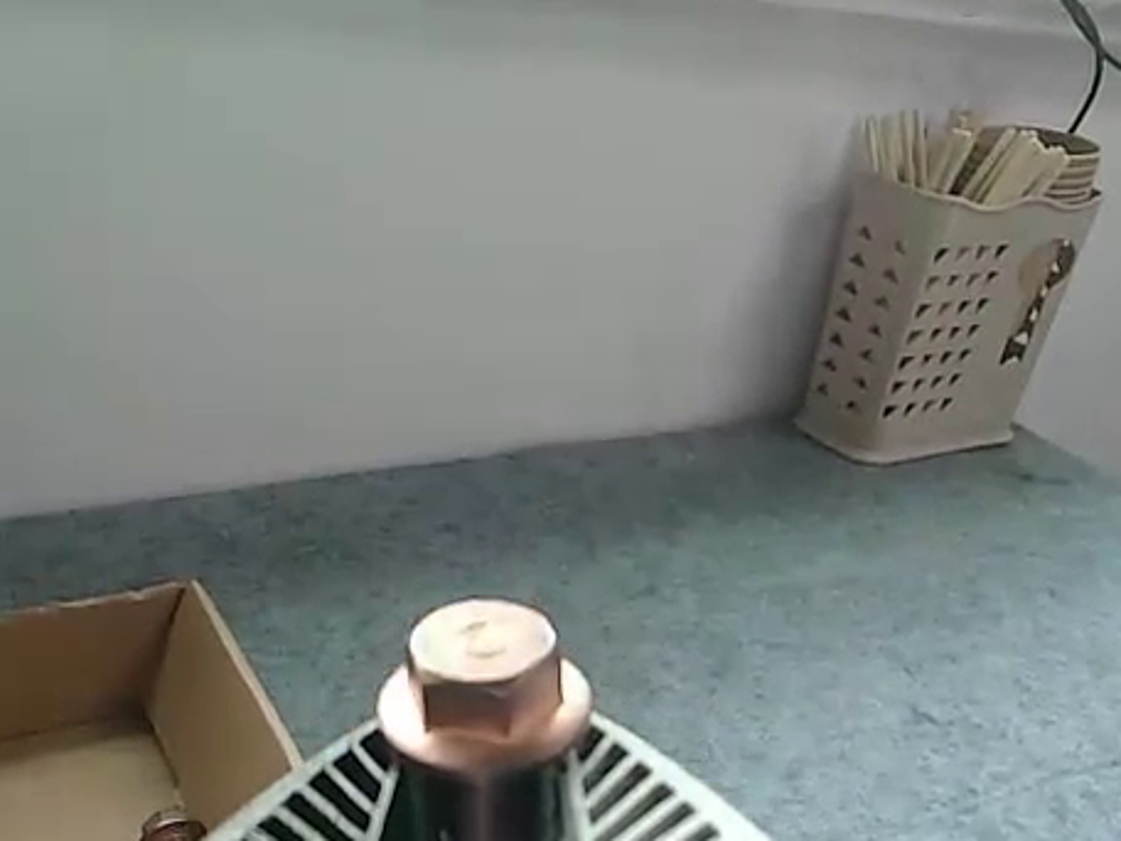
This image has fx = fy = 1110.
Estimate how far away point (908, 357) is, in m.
0.63
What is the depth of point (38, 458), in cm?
48.5
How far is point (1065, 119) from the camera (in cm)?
69.9
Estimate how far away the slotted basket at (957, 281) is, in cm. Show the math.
True size: about 15.4 cm
Edge pixels: (912, 458), (974, 205)
Apparent size = sqrt((974 - 912)^2 + (458 - 205)^2) = 260 px
Distance = focal length * true size / apparent size = 1110 * 15.4 / 260 = 65.7 cm
